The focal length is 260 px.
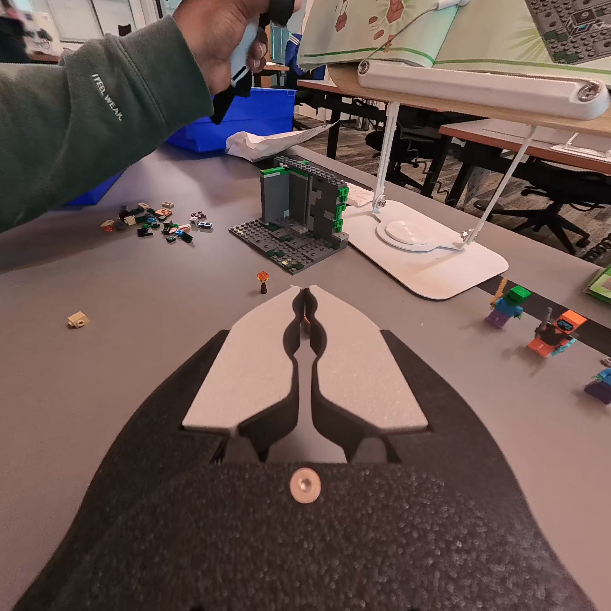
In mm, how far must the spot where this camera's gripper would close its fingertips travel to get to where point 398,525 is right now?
111

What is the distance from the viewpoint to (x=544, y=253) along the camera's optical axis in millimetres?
361

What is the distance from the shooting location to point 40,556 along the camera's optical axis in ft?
0.392

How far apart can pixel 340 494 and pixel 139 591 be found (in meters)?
0.033

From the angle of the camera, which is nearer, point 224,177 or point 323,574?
point 323,574

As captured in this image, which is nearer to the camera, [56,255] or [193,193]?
[56,255]

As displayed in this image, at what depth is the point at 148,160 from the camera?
526 mm

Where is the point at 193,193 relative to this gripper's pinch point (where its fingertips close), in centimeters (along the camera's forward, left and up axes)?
(28.2, 18.6, 17.7)

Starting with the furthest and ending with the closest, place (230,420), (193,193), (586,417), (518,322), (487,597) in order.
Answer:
(193,193) > (518,322) > (586,417) > (230,420) > (487,597)

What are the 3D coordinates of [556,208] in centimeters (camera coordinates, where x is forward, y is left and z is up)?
(169.8, -166.4, 64.2)

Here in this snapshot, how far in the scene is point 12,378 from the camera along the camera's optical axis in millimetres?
179

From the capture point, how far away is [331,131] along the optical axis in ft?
7.482

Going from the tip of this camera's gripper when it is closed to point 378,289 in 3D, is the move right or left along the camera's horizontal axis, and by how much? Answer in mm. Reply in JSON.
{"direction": "right", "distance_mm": 79}

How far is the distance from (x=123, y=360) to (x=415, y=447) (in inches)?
8.40

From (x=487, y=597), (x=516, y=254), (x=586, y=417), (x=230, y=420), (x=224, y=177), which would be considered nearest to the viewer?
(x=487, y=597)

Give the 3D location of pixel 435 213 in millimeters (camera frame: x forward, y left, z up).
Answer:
(434, -220, 155)

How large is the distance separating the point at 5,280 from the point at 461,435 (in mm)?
381

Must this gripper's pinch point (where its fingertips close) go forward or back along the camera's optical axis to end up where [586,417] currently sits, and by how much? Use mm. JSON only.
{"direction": "forward", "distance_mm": 44}

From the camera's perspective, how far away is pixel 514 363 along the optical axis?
219 mm

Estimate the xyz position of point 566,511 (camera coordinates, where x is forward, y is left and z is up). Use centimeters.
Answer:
(14.6, -14.9, -11.7)

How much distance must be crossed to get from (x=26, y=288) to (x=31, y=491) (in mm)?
197

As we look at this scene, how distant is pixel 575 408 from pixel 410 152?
224.4cm

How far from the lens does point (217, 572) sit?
0.040 metres

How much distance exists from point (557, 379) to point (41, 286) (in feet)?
1.537

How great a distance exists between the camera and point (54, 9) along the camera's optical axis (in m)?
4.457

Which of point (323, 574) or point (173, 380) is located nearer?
point (323, 574)

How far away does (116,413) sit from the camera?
0.168 m
